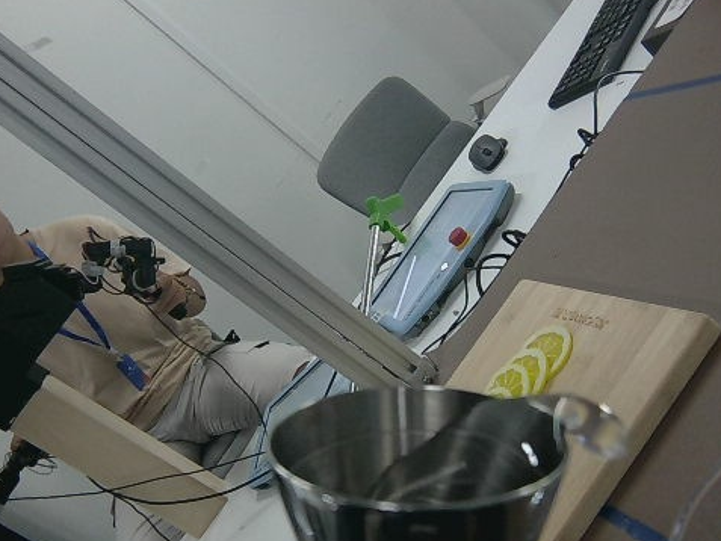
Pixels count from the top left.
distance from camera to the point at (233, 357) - 1.60m.
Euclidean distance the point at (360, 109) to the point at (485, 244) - 1.15m.
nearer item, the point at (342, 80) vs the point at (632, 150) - The point at (632, 150).
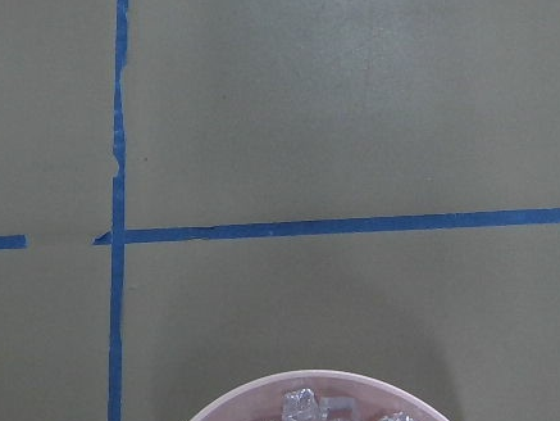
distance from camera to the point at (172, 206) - 0.44m.
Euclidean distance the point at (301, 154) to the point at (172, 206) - 0.10m.
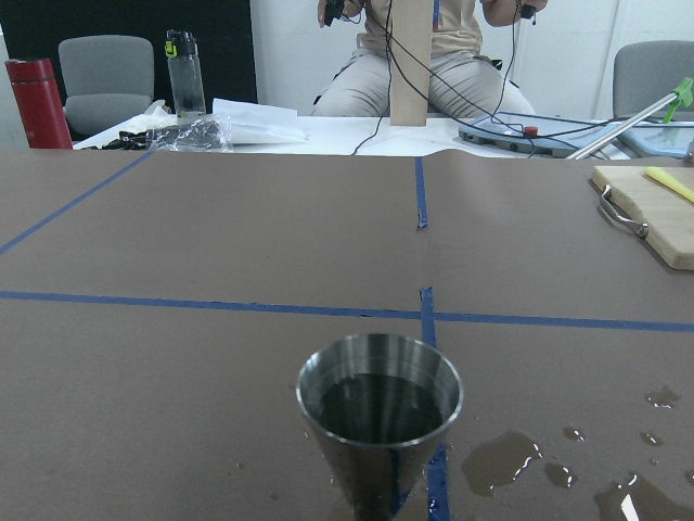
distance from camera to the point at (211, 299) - 0.40m.
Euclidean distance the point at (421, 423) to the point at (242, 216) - 0.42m.
